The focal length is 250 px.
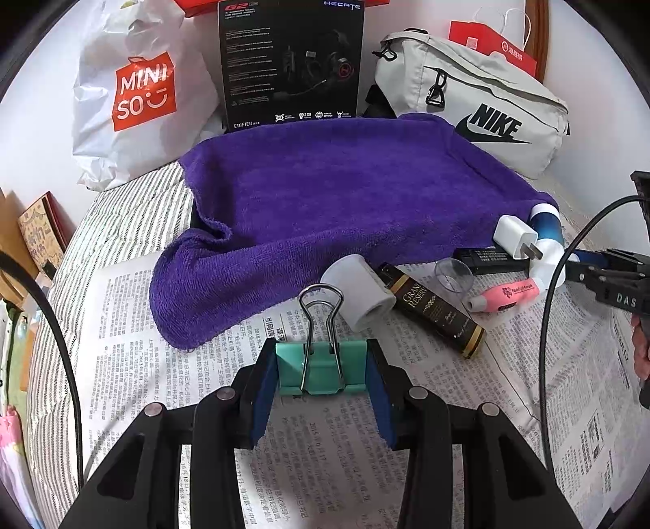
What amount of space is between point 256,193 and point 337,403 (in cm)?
18.0

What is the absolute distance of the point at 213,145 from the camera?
0.22m

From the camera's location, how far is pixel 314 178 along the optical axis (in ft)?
0.73

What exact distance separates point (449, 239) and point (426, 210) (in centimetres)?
5.6

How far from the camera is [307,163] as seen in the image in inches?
9.59

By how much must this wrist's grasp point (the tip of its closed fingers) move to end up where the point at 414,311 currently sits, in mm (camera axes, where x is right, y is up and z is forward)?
(52, 19, 2)

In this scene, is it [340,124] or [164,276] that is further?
[340,124]

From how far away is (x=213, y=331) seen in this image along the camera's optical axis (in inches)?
5.03

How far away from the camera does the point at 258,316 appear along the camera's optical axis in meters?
0.14

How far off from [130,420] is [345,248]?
156 millimetres

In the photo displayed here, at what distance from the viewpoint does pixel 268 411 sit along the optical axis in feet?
0.27

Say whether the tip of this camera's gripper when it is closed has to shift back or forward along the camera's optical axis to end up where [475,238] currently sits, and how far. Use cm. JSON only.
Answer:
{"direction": "forward", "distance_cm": 3.2}

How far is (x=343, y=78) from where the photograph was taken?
0.955 ft

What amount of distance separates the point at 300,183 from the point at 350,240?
11.7 cm

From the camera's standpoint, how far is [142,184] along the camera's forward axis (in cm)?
24.6

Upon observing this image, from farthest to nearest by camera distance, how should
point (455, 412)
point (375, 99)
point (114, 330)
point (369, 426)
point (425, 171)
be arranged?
point (375, 99)
point (425, 171)
point (114, 330)
point (369, 426)
point (455, 412)

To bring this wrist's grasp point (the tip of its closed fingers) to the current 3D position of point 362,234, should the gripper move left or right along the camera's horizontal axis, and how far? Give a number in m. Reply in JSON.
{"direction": "right", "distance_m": 0.022}

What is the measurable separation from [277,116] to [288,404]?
38.6 cm

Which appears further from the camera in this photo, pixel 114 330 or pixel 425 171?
pixel 425 171

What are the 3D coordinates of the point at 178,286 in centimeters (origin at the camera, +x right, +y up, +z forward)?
(-7.0, -0.2, 10.9)

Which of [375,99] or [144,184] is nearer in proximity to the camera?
[144,184]

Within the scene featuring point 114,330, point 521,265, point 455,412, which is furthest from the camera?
point 521,265

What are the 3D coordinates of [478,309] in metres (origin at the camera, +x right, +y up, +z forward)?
(0.100, -0.017, 0.135)

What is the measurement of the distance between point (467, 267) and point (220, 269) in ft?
0.51

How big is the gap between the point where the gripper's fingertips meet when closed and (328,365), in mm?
25

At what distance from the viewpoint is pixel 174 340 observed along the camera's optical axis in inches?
4.67

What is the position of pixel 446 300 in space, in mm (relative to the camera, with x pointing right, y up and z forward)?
(81, -11, 147)
